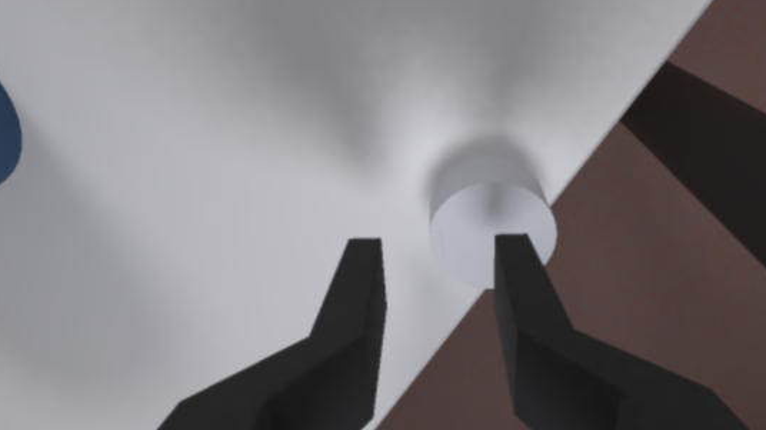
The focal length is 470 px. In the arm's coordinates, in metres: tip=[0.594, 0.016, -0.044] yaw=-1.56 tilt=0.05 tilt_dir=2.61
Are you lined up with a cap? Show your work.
Cap: pixel (486, 212)
Going straight down, the gripper lands at: (439, 219)
Gap right in the picture ≈ 0.013 m
Gap up in the picture ≈ 0.002 m
Picture right, in the arm's axes = (cos(yaw), sin(yaw)) = (cos(-1.56), sin(-1.56)) = (0.011, -1.000)
Picture up, in the arm's axes = (-sin(yaw), cos(yaw)) = (1.000, 0.011)
Move = gap right * picture right + gap up * picture up = 0.013 * (0.011, -1.000) + 0.002 * (1.000, 0.011) = (0.002, -0.013) m
Goal = tip + move = (0.594, 0.016) + (0.002, -0.013) = (0.596, 0.003) m
Length of the move = sqrt(0.002^2 + (-0.013)^2) = 0.013 m
Lined up (within 0.02 m)? 0.013 < 0.02, so yes
